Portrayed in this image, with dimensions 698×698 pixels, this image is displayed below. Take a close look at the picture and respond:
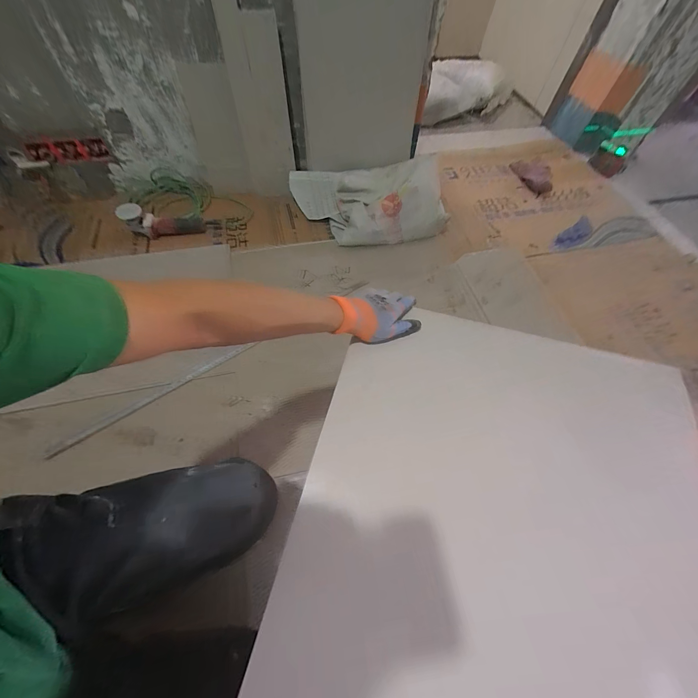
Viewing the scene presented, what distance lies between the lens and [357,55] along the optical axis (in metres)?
0.837

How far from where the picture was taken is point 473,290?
104.8 centimetres

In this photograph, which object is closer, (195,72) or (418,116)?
(195,72)

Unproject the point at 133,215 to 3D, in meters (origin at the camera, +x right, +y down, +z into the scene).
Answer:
(-0.700, -0.435, 1.022)

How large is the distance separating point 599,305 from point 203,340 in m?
1.195

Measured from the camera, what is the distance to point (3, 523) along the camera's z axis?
35.7 centimetres

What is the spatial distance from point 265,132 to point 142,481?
114.0 centimetres

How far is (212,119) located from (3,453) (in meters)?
1.129

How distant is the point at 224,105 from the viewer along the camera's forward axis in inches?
39.85

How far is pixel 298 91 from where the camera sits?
1.044 metres

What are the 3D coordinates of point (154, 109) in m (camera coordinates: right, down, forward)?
(-0.634, -0.784, 1.028)

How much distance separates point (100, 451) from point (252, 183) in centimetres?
114.9

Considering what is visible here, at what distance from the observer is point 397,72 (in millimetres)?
925

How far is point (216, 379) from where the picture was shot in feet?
2.788

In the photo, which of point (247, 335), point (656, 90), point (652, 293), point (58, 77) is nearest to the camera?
point (247, 335)

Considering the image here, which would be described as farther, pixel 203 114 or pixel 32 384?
pixel 203 114

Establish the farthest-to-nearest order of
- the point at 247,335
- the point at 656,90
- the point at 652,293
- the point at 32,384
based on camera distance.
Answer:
the point at 656,90
the point at 652,293
the point at 247,335
the point at 32,384

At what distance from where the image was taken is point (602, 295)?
1.045 m

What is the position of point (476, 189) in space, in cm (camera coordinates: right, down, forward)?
(50.4, -63.4, 124.8)

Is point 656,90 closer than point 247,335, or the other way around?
point 247,335

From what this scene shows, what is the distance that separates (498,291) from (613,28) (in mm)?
1077

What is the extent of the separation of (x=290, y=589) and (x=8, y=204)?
150.7 cm

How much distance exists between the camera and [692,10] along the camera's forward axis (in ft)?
3.244
